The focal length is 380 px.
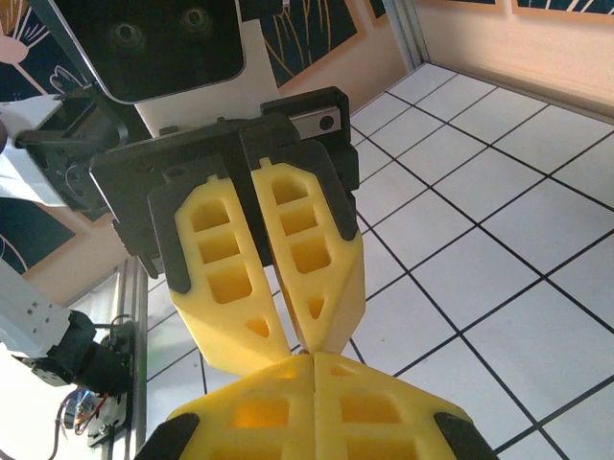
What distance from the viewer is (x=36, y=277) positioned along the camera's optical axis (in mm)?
797

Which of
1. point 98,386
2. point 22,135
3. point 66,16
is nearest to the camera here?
point 66,16

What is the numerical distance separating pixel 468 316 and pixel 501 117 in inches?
12.76

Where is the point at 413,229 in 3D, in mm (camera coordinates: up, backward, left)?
(6, -497, -141)

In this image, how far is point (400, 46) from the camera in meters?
0.78

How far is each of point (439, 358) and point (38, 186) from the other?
0.36 metres

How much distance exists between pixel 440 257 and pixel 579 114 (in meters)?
0.27

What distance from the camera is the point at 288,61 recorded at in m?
0.73

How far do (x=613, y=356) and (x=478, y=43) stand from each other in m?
0.52

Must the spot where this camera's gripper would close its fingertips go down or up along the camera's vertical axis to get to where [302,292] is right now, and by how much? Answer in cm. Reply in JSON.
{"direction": "up", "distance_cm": 1.9}

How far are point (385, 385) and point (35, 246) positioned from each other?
0.89 metres

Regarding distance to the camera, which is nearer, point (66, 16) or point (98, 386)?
point (66, 16)

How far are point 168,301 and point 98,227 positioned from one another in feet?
0.86

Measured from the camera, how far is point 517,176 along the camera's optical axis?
0.47 metres

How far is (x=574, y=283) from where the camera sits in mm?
357

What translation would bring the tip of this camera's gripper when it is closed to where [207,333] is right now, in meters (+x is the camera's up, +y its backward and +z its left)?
(0.008, -0.008, 0.028)

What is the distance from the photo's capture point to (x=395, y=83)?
76.1 centimetres

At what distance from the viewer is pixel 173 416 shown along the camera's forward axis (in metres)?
0.06

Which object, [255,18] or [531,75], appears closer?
[255,18]

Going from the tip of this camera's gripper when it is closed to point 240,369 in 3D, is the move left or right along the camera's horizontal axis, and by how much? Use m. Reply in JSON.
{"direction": "left", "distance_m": 0.020}

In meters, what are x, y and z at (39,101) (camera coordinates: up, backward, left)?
(0.087, -0.244, 0.174)

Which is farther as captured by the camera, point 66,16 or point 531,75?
point 531,75

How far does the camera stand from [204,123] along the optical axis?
5.90 inches

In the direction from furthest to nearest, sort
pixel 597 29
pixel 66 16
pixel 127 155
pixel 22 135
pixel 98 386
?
1. pixel 98 386
2. pixel 597 29
3. pixel 22 135
4. pixel 127 155
5. pixel 66 16

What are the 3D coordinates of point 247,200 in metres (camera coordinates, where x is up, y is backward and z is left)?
(0.013, -0.146, 0.023)

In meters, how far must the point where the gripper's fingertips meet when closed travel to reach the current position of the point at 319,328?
0.01

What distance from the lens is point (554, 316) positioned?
34.7cm
